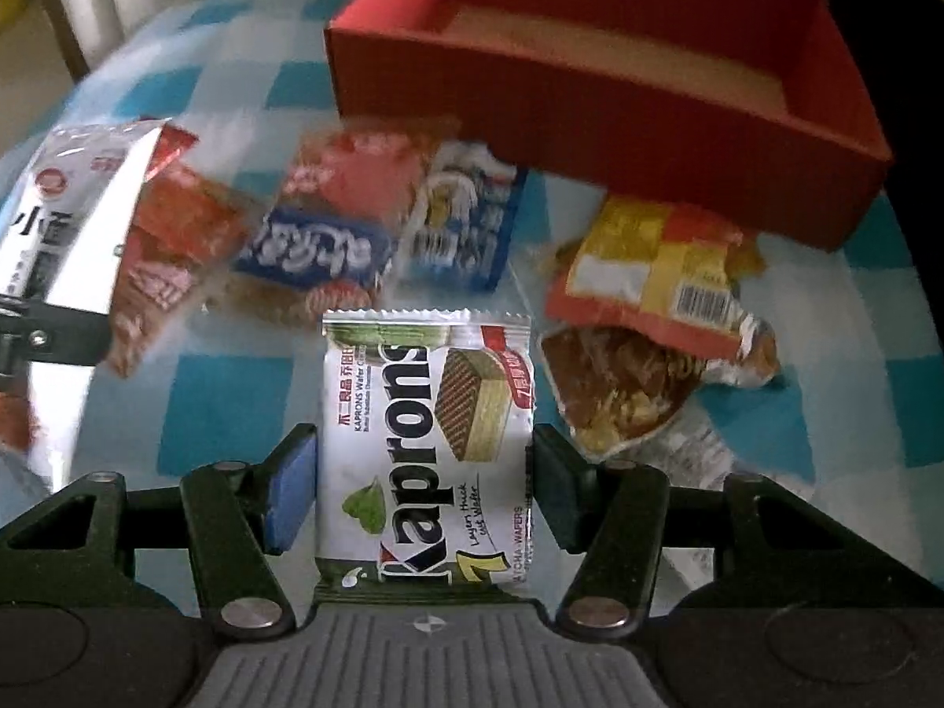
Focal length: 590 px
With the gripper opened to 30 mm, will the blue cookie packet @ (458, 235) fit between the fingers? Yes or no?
no
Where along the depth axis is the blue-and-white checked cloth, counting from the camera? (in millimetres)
About 204 mm from the camera.
